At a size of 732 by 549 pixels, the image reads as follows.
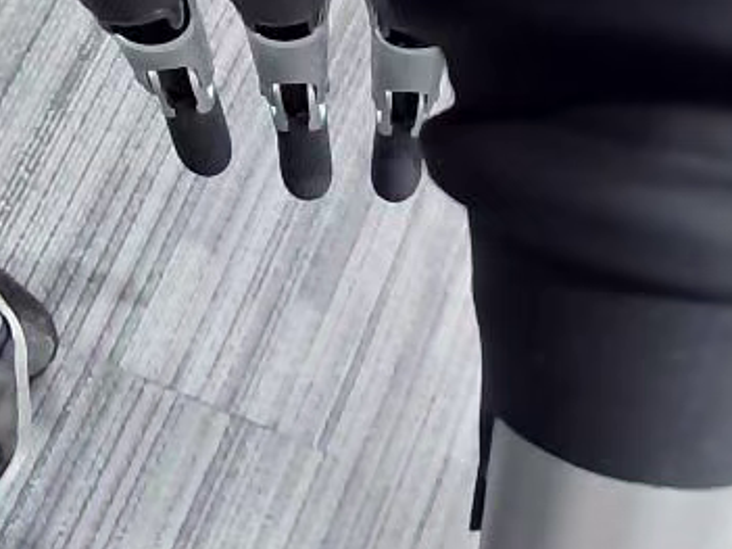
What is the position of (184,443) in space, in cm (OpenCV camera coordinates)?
(-13.5, 12.6, 48.6)

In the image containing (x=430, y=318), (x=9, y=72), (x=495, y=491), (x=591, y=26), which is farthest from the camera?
(x=430, y=318)

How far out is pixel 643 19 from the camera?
4.7 centimetres

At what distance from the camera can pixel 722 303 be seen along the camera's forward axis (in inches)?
2.34

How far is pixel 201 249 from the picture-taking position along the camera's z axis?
0.487m

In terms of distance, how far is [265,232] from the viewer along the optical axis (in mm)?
509

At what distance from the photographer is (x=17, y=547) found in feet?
1.462

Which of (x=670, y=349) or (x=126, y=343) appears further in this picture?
(x=126, y=343)

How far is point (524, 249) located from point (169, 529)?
490 mm

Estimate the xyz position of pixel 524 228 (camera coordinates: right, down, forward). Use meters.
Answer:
(0.016, -0.005, 0.061)

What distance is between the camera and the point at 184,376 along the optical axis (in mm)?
485

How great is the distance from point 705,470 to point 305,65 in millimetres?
117

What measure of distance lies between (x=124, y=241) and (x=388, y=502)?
0.317 m

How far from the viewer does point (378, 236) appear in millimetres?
554

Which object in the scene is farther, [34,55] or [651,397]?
[34,55]

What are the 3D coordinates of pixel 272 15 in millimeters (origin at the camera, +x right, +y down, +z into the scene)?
(-17, -47, 116)

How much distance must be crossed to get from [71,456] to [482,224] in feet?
1.520

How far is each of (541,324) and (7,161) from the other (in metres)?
0.447

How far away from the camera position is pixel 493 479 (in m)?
0.078

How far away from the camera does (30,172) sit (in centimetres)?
43.6

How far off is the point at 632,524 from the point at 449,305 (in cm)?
52.9

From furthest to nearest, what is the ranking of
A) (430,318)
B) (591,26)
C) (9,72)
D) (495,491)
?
(430,318)
(9,72)
(495,491)
(591,26)
